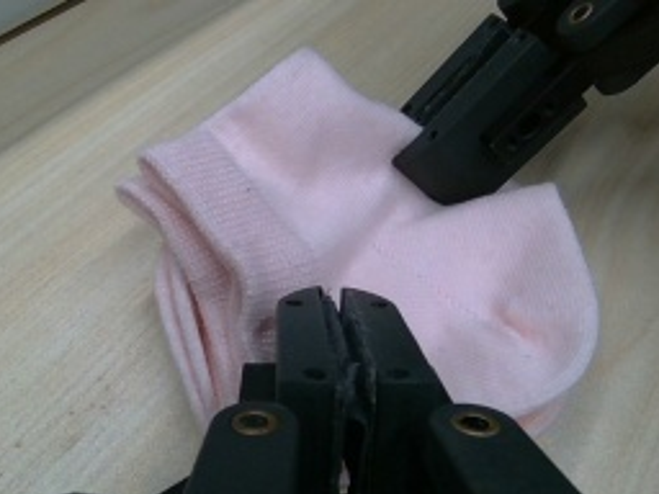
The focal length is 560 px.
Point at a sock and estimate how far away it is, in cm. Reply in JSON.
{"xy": [343, 204], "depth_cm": 12.0}
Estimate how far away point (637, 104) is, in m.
0.185
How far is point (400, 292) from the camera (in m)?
0.114
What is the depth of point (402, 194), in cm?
12.8
